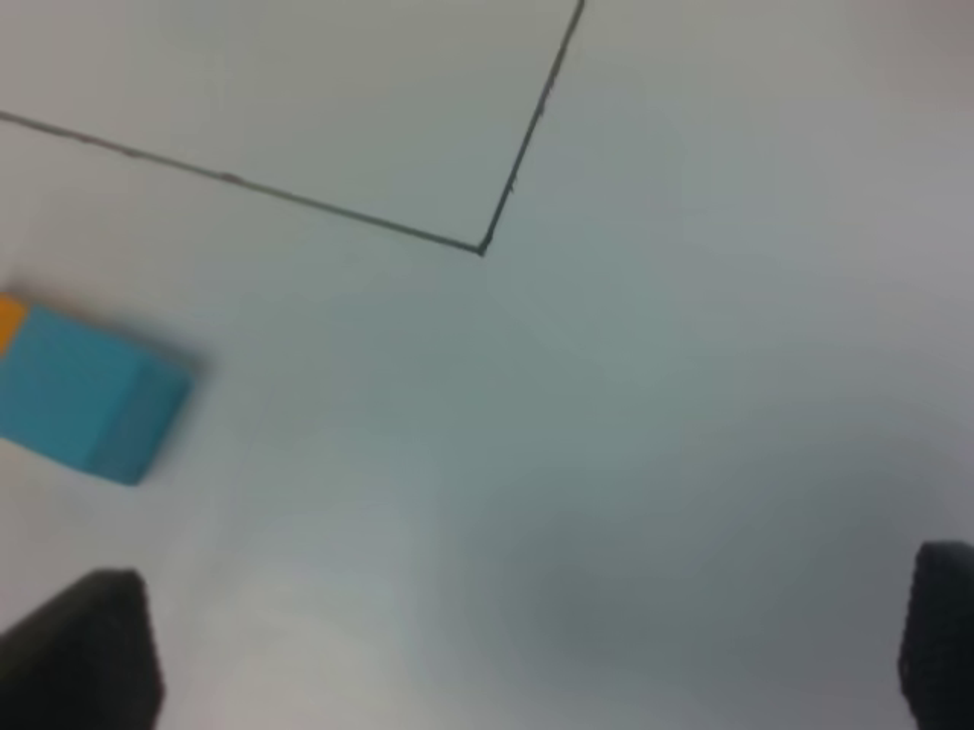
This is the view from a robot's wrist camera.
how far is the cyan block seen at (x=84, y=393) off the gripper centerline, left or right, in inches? The left/right displacement of the cyan block seen at (x=84, y=393) relative to the tool tip is 4.6 in to the left.
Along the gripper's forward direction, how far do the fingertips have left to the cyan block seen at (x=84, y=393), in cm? Ignoring sideways offset, the cyan block seen at (x=84, y=393) is ahead of the fingertips along the gripper's axis by 14.3 cm.
